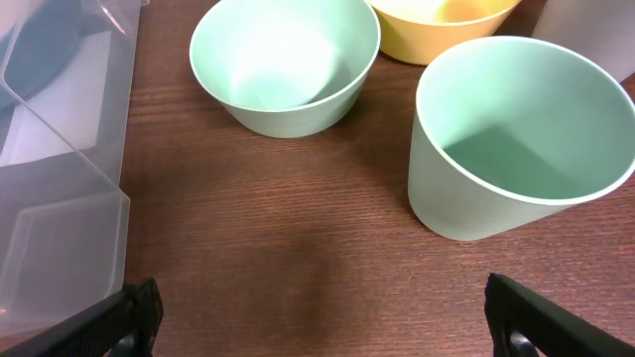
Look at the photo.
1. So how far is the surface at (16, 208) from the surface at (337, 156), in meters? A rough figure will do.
0.17
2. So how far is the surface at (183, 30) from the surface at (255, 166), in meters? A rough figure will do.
0.16
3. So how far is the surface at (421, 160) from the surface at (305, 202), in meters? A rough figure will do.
0.09
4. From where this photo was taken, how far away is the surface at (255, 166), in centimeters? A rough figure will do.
21
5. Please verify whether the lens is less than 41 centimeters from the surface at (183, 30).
yes
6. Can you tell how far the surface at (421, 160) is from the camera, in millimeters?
132
